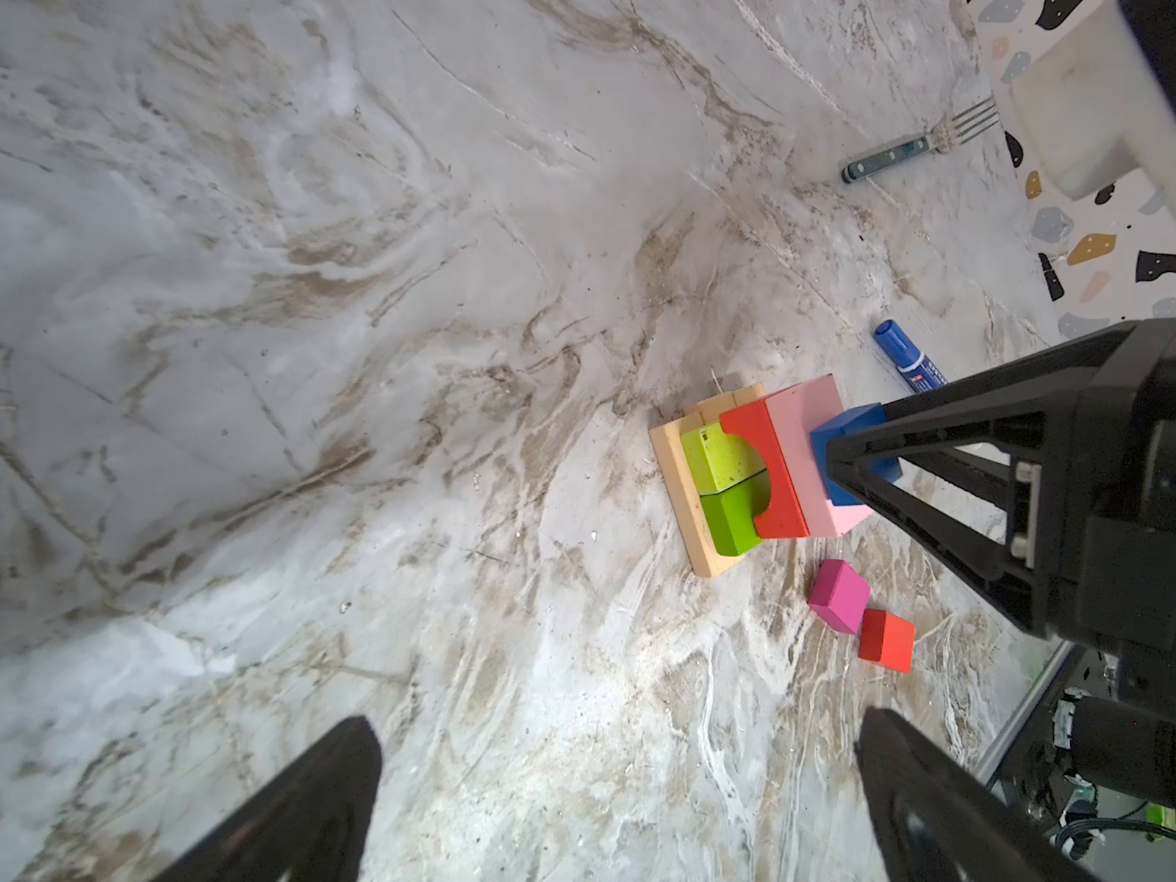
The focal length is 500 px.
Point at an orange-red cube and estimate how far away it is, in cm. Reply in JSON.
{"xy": [885, 641], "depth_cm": 30.5}
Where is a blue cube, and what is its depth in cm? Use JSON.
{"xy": [847, 422], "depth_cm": 18.9}
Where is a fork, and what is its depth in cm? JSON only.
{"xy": [918, 145], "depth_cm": 41.0}
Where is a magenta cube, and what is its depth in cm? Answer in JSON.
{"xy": [837, 593], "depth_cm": 28.9}
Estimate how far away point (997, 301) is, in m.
0.47
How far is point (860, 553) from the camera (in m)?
0.33
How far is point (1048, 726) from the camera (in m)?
0.40
